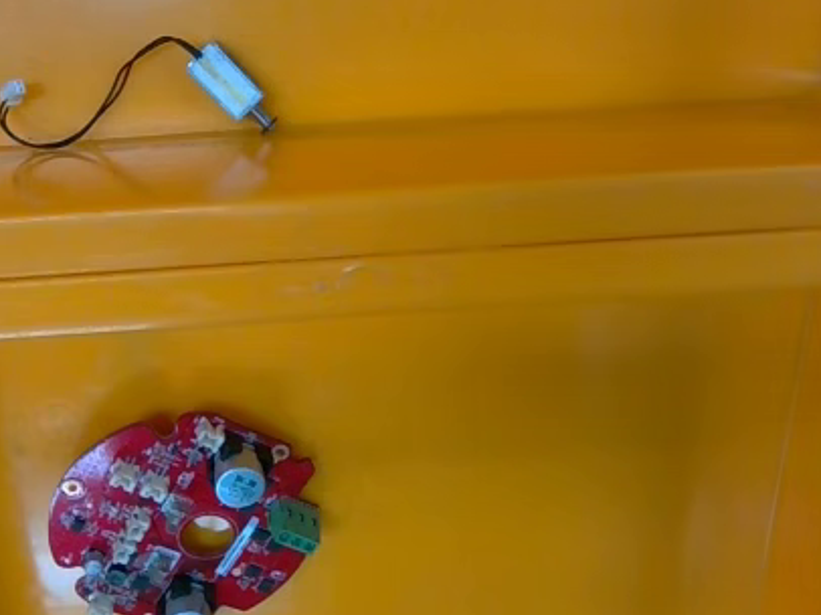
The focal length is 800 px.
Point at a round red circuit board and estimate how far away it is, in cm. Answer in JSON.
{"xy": [180, 522], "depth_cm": 27.1}
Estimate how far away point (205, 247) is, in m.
0.183
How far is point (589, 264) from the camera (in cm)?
18.5
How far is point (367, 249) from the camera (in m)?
0.183
